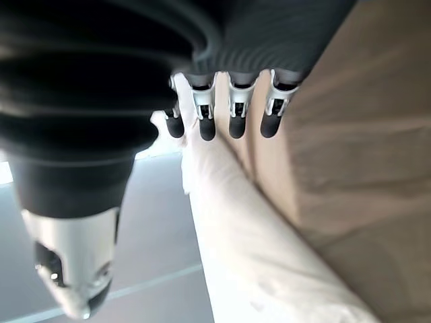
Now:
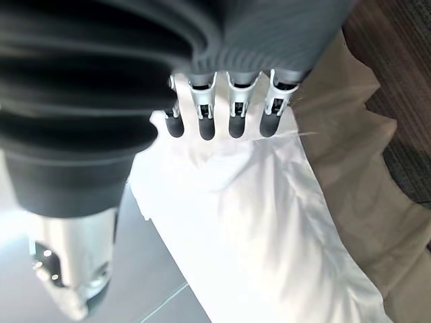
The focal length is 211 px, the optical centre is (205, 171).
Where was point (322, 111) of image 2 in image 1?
[413, 138]
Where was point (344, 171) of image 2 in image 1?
[418, 210]
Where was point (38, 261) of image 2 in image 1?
on the gripper
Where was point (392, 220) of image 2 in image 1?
out of view
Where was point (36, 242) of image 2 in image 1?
on the gripper
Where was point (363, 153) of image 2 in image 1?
out of view
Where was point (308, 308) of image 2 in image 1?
out of view
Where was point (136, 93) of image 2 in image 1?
on the gripper
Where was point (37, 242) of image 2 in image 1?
on the gripper
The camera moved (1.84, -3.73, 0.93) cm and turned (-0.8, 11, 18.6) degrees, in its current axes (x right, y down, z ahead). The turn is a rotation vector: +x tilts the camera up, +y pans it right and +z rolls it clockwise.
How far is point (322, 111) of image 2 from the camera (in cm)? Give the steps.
Match in image 1: (413, 138)
Lens distortion: small
Without the rotation = (413, 138) rotated by (0.8, -11, -18.6) degrees = (329, 90)
Shift in y = 90 - 111 = -21 px
Pixels from centre = 90 - 171 = -81 px
Depth = (focal length * move down - pixels from centre * move ahead) / shift = (211 * (-3.73) - (-81) * 0.93) / (-21) = (-787.03 - (-75.33)) / (-21) = -711.7 / (-21) = 33.9 cm
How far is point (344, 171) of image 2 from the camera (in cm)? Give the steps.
Match in image 1: (418, 210)
Lens distortion: small
Without the rotation = (418, 210) rotated by (0.8, -11, -18.6) degrees = (350, 148)
Shift in y = 148 - 171 = -23 px
Pixels from centre = 148 - 171 = -23 px
Depth = (focal length * move down - pixels from centre * move ahead) / shift = (211 * (-3.73) - (-23) * 0.93) / (-23) = (-787.03 - (-21.39)) / (-23) = -765.64 / (-23) = 33.3 cm
